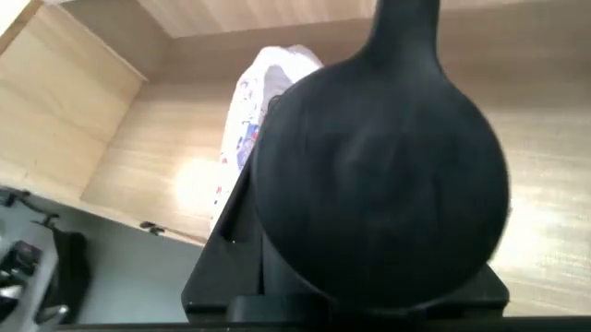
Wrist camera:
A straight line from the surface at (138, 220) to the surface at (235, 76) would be 31.6 cm long.
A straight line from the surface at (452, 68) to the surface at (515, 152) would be 14.6 cm long.
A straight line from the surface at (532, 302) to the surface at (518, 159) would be 15.8 cm long.
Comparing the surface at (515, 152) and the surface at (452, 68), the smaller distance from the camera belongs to the surface at (515, 152).
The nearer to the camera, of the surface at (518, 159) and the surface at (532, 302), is the surface at (532, 302).
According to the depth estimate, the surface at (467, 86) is 41.0 cm from the camera.
